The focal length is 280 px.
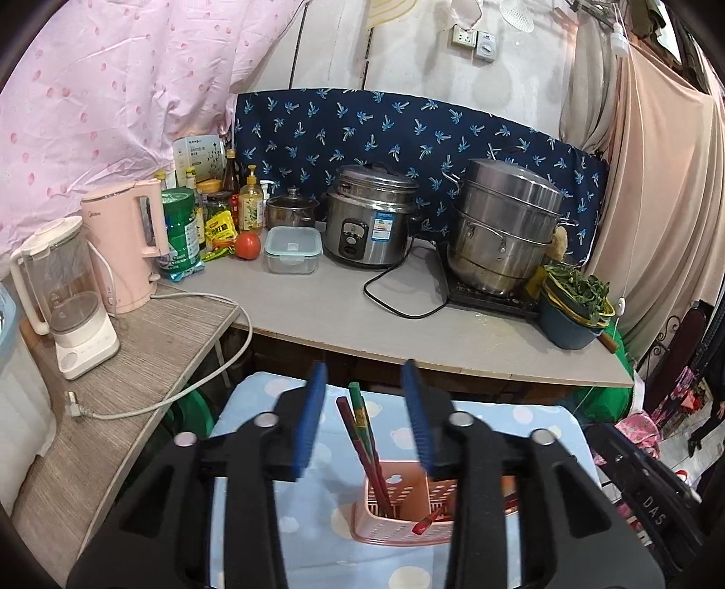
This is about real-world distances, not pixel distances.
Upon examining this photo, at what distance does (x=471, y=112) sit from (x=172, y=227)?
3.083 ft

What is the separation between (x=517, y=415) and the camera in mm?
438

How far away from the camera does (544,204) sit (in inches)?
20.37

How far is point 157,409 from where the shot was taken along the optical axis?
0.912 ft

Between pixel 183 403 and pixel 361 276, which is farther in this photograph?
pixel 361 276

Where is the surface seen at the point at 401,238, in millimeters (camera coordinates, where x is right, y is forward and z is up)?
(106, 757, 153)

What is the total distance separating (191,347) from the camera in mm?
392

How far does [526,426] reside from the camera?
1.361ft

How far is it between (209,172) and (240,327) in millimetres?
657

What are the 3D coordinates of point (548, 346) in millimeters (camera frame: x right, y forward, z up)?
(475, 593, -136)

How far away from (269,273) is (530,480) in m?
0.700

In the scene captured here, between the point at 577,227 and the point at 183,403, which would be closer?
the point at 183,403

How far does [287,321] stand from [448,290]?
38.8 cm

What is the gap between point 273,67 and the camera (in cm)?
79.2

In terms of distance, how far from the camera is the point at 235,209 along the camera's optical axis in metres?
0.795

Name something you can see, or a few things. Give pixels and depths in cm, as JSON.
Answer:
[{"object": "pink holder", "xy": [399, 521], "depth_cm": 17.0}]

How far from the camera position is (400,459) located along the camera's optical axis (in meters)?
0.357

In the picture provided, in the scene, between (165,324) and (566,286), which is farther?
(566,286)
